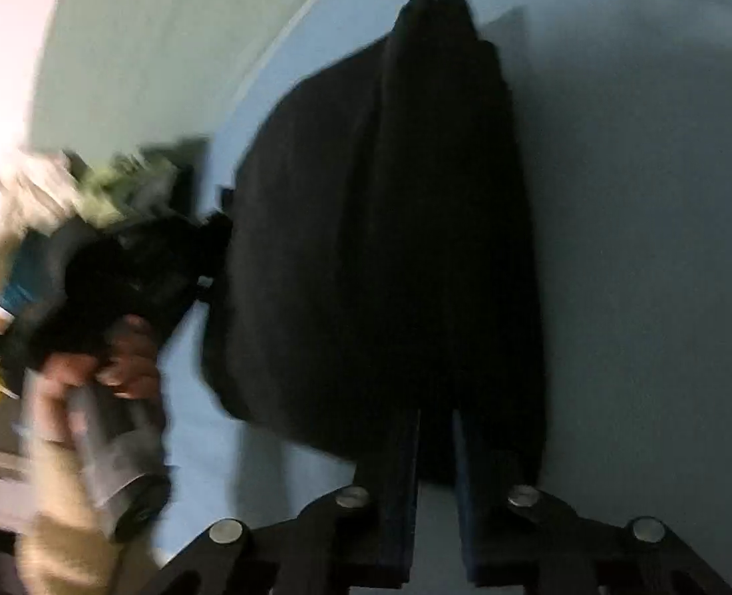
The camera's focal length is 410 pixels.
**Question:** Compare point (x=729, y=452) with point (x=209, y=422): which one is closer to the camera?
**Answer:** point (x=729, y=452)

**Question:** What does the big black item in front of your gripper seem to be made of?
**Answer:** Soft dark fabric

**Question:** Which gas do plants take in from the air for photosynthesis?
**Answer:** Plants take in carbon dioxide for photosynthesis.

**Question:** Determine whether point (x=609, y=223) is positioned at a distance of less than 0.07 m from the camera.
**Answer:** no

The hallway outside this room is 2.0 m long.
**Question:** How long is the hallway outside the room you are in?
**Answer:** The hallway is 2.0 m long.

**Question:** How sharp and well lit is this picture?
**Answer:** It is rather dim and blurry, especially on the left side.

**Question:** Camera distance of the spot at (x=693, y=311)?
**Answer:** 0.094 m

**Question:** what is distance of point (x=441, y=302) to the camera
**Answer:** 0.133 m

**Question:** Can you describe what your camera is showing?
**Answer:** A folded black cloth item lies on a blue surface in front of my open gripper jaws, while a person's hand at the left holds a dark handheld device.

